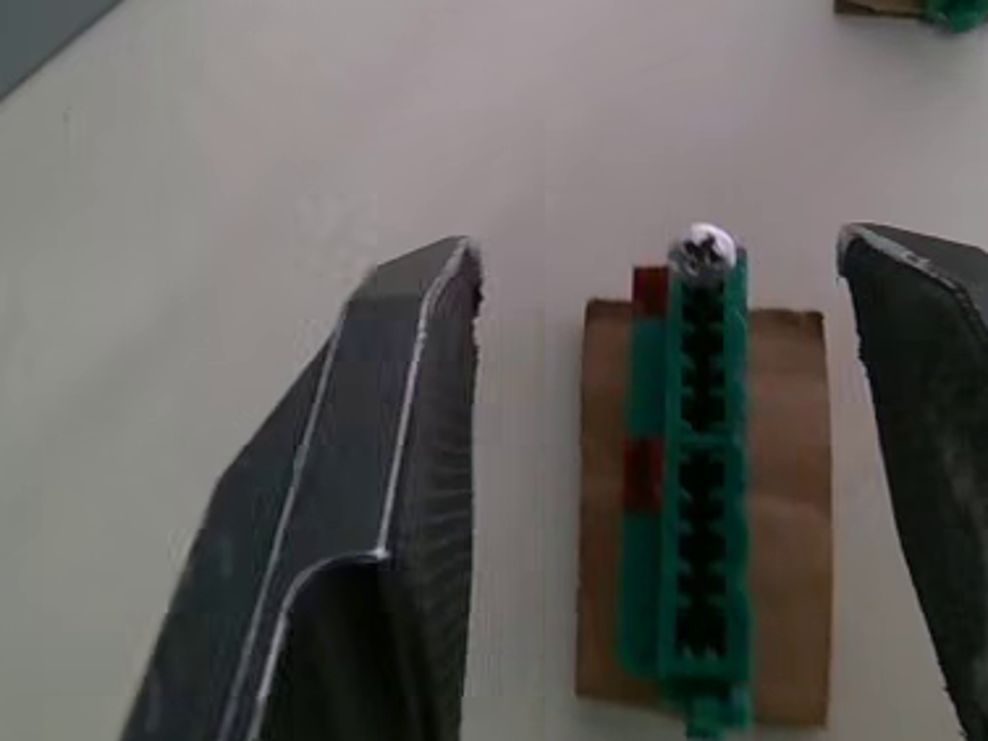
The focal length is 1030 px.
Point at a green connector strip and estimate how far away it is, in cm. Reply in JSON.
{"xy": [701, 472], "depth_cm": 10.5}
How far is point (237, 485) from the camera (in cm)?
6.6
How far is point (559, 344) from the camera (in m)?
0.128
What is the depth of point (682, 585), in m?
0.099
